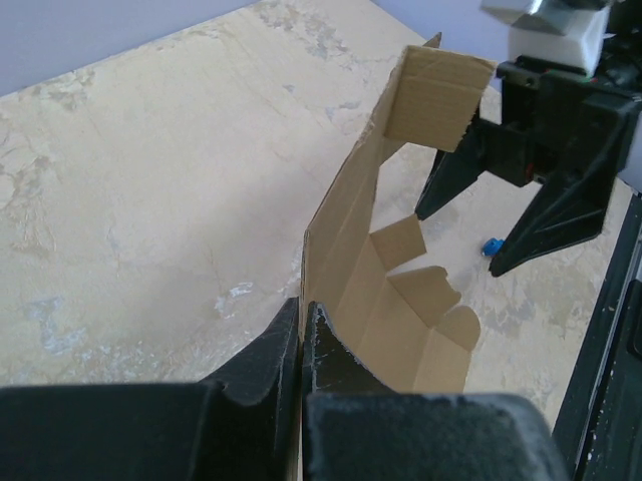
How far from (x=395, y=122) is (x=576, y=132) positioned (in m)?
0.11

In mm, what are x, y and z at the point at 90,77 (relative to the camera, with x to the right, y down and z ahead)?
(-296, -208, 484)

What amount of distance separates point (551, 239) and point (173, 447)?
290mm

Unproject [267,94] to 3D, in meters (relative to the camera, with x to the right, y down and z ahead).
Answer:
(-0.085, -0.211, 0.552)

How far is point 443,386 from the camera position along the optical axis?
388mm

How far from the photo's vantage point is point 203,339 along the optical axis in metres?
0.36

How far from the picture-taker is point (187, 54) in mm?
550

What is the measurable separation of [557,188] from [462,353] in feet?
0.77

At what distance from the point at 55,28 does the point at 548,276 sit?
673 millimetres

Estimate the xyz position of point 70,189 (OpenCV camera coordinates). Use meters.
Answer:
(-0.268, -0.056, 0.403)

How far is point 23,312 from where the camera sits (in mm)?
336

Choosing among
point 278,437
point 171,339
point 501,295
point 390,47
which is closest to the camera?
point 278,437

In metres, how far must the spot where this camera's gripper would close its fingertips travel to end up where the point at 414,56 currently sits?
0.12

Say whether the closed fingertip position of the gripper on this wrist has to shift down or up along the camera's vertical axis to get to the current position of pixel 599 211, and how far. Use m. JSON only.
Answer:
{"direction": "up", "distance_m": 0.045}

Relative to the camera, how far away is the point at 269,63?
588mm

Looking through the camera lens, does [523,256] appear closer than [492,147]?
Yes

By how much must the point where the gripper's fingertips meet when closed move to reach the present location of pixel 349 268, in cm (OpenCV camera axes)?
(2.3, -0.8, 11.8)

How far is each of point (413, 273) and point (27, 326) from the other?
1.103 ft

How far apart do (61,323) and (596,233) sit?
16.94 inches

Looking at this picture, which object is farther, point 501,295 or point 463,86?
point 501,295

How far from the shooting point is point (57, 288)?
353mm

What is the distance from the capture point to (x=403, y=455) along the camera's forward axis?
0.099 feet

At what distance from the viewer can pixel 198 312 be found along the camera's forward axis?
0.38 meters

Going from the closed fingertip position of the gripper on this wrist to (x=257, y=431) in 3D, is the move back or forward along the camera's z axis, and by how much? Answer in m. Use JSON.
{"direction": "back", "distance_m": 0.102}

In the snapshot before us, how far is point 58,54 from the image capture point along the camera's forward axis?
458 millimetres

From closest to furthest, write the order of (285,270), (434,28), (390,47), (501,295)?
1. (285,270)
2. (501,295)
3. (390,47)
4. (434,28)

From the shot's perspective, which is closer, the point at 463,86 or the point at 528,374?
the point at 463,86
